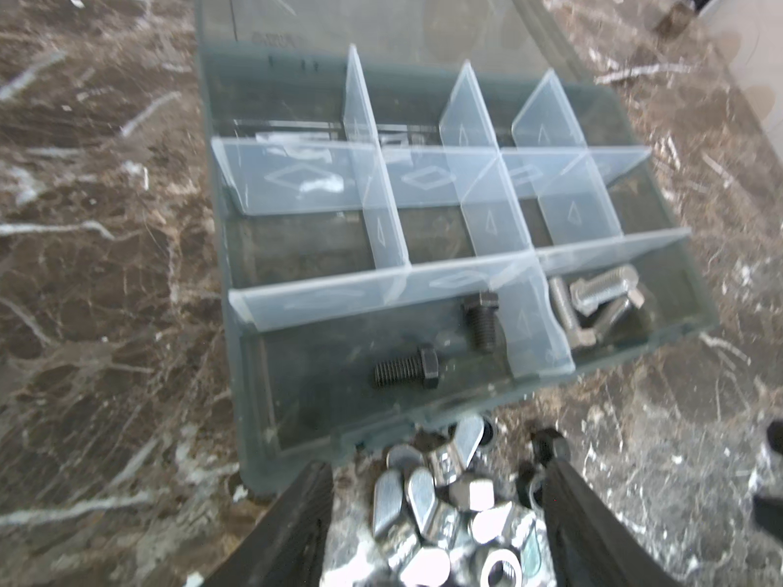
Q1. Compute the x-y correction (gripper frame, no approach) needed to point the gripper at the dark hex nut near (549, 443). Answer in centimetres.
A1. 6.8 centimetres to the right; 7.3 centimetres down.

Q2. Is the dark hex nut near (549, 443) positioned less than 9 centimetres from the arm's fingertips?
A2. No.

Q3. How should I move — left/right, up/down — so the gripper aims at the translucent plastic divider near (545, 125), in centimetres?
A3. 8.6 centimetres to the right; 8.2 centimetres up.

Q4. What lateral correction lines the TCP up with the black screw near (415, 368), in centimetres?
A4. 0.9 centimetres to the left.

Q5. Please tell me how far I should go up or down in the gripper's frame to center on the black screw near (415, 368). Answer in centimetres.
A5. 2.6 centimetres down.

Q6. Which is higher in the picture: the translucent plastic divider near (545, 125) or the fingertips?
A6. The translucent plastic divider near (545, 125).

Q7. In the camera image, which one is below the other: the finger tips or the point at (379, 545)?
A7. The point at (379, 545).

